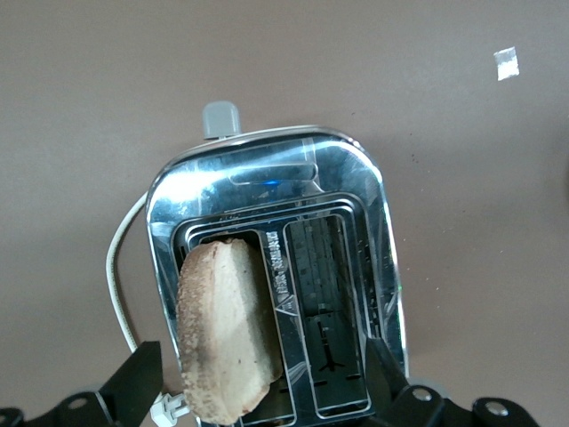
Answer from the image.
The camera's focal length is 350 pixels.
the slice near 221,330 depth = 7 in
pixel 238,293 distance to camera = 8 in
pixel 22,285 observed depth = 15 in
